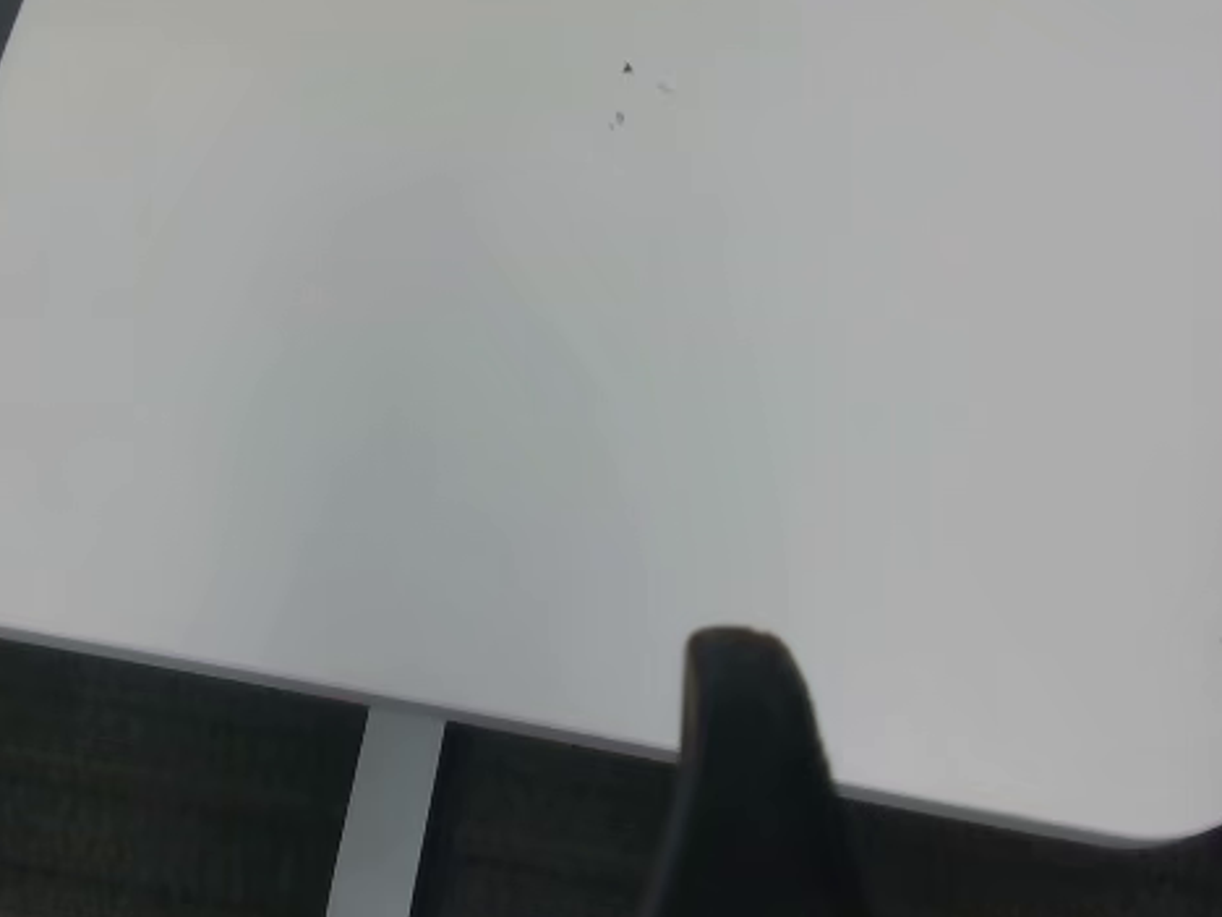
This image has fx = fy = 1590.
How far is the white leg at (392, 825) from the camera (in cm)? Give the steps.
Actual size ≈ 6.8 cm
Endpoints: (347, 817), (424, 832)
Apparent size = √((424 - 347)² + (832 - 817)²) = 78 px
Depth = focal length × actual size / apparent size = 1590 × 6.8 / 78 = 138.6 cm
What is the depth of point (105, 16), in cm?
57.8
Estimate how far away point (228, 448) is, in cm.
50.9
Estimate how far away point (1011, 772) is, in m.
0.463
